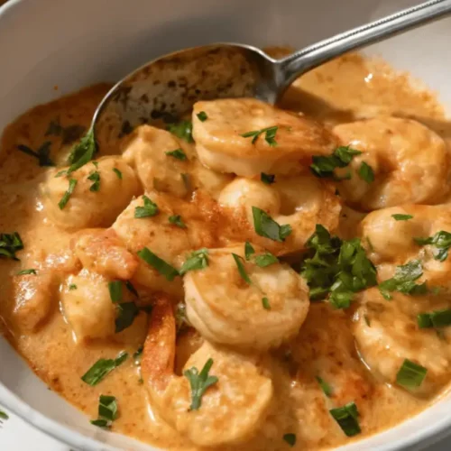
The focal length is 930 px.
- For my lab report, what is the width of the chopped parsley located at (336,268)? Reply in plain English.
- Somewhere near 2.6 centimeters.
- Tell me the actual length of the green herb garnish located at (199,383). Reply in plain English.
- I'd put the green herb garnish located at (199,383) at 1.7 centimeters.
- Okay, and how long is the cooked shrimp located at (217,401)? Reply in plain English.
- Roughly 4.5 centimeters.
